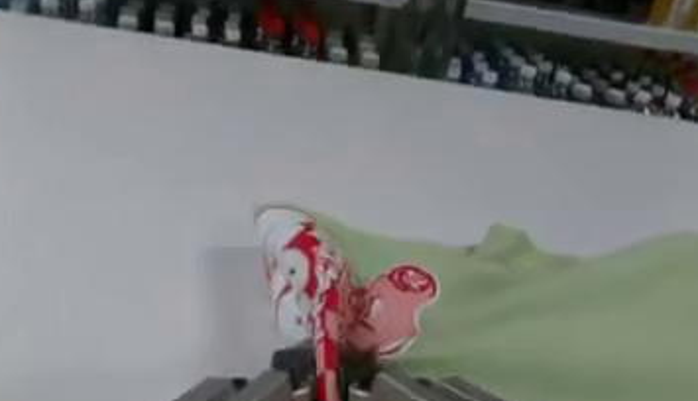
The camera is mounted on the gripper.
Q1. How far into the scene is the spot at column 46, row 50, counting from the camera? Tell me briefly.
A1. 44.0 cm.

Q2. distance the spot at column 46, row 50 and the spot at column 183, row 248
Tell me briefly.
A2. About 24.5 cm.

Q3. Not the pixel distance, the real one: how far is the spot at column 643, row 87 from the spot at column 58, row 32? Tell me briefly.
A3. ~143.0 cm

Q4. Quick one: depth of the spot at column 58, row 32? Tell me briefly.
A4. 47.2 cm, roughly.

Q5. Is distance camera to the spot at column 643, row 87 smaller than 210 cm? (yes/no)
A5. Yes.

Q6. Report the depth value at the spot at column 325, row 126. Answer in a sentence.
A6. It's 43.1 cm away.

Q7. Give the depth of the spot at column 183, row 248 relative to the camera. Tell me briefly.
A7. Looks like 28.6 cm.

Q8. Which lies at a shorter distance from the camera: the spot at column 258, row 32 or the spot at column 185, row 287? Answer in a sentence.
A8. It looks like the spot at column 185, row 287 is nearer.

